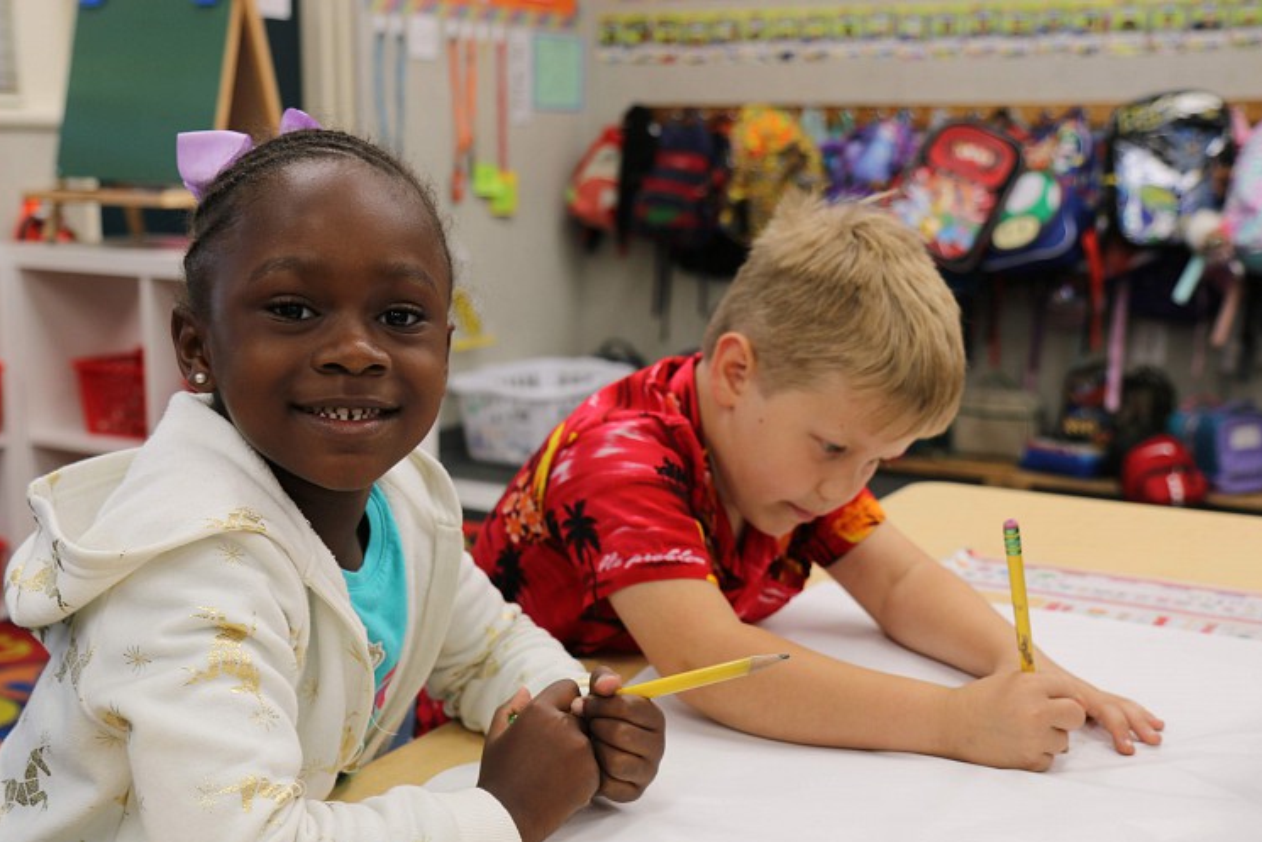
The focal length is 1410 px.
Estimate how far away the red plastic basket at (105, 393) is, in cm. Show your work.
Edges: (115, 352), (115, 438)
True size ≈ 17.5 cm
Apparent size = 438 - 352 = 86 px
Depth = focal length * true size / apparent size = 1410 * 17.5 / 86 = 286.9 cm
